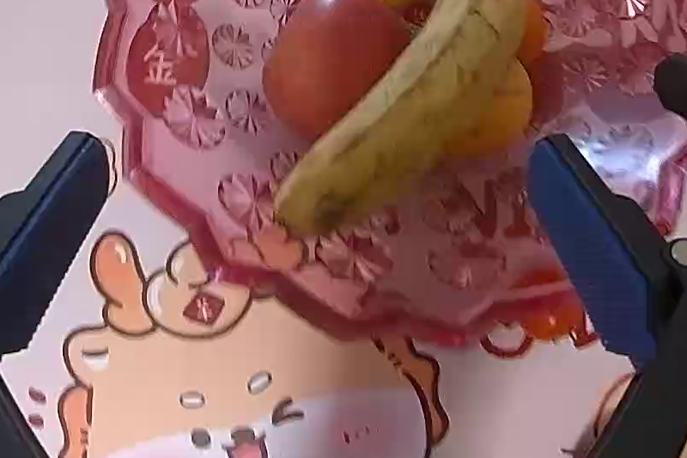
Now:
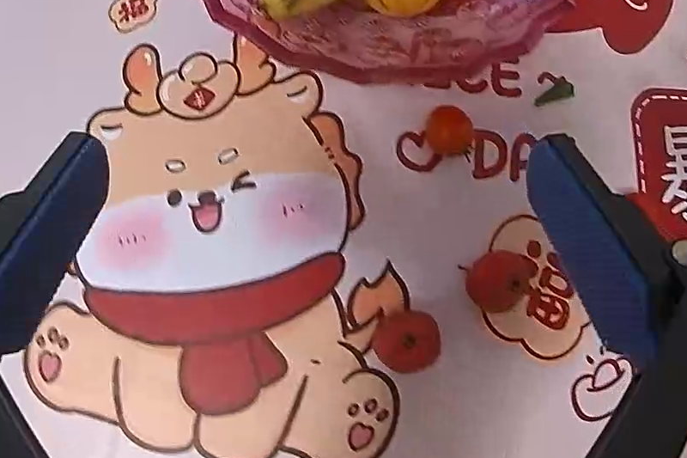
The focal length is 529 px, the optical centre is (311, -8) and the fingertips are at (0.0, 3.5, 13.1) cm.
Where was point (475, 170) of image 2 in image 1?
[576, 339]
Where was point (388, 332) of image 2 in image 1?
out of view
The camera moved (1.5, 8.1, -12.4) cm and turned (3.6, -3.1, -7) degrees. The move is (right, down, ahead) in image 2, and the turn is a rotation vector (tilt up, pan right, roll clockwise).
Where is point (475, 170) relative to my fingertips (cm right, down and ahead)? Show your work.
Same point in image 1: (576, 339)
Lens distortion: too large to triangulate
Depth: about 29.1 cm
Right of the camera: about 9.8 cm
Down from the camera: about 10.5 cm
Offset = (right, down, depth) - fingertips = (9.8, 10.5, 29.1) - (0.0, 3.5, 13.1) = (9.8, 7.0, 16.0) cm
If I closed now, would that point be between the fingertips? no
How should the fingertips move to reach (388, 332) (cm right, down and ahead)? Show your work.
Same point in image 1: out of view, so can't triangulate
Depth: about 22.1 cm
Right of the camera: about 3.8 cm
Down from the camera: about 16.8 cm
Offset = (right, down, depth) - fingertips = (3.8, 16.8, 22.1) - (0.0, 3.5, 13.1) = (3.8, 13.3, 9.0) cm
If I closed now, would that point be between the fingertips? no
